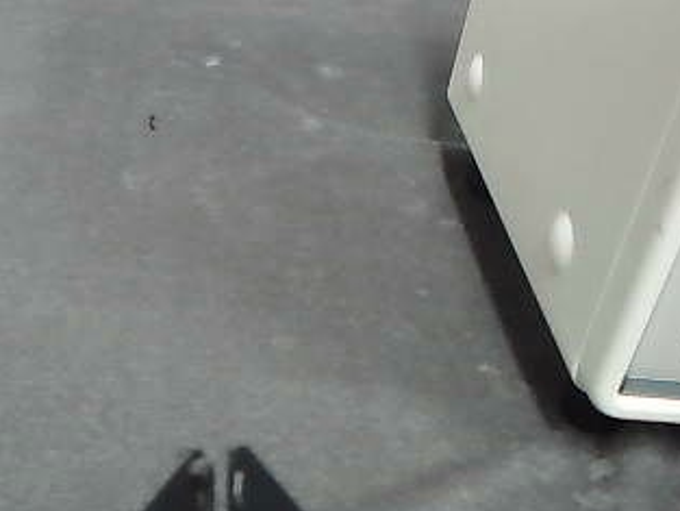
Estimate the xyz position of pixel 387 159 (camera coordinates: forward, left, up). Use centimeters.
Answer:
(46.2, -2.2, 4.4)

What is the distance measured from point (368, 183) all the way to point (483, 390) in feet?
0.446

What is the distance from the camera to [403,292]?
0.374 meters

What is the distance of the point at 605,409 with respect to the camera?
0.292m

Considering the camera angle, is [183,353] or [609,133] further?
[183,353]

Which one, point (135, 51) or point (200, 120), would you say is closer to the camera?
point (200, 120)

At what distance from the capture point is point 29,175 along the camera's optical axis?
401 mm

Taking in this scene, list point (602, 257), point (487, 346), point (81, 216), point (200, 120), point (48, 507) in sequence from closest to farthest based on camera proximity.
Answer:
point (48, 507), point (602, 257), point (487, 346), point (81, 216), point (200, 120)

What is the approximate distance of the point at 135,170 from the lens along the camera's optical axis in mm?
419

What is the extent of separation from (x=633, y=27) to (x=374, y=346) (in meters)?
0.132

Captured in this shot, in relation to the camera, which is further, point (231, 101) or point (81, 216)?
point (231, 101)

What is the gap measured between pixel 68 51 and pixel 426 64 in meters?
0.201

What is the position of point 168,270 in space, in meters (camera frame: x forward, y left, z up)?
(0.361, 0.063, -0.006)

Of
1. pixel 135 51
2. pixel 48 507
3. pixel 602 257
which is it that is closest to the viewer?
pixel 48 507

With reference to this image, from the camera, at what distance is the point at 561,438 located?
32.0 centimetres

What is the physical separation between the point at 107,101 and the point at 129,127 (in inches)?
1.20

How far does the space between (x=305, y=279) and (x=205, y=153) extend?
0.102 meters

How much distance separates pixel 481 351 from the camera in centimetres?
35.2

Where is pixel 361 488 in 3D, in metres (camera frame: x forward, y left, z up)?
(0.287, -0.006, -0.067)

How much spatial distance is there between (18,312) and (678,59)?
0.215m

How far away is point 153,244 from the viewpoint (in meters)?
0.374

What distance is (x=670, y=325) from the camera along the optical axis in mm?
278

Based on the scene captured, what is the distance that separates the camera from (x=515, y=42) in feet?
1.224
